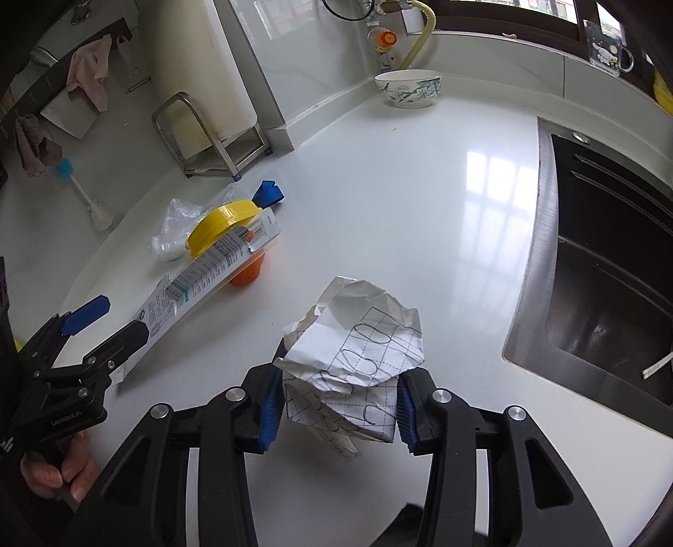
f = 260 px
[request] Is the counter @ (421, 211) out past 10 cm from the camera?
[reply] Yep.
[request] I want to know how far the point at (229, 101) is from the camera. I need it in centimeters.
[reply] 22.1
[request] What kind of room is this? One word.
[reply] Kitchen
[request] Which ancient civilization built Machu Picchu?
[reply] The Inca civilization built Machu Picchu in the 15th century.
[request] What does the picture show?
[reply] A black gripper holds a crumpled piece of paper with handwritten marks over a white surface, with a dark sink to the right and a few small items to the left.
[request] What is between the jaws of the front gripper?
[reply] A crumpled piece of paper
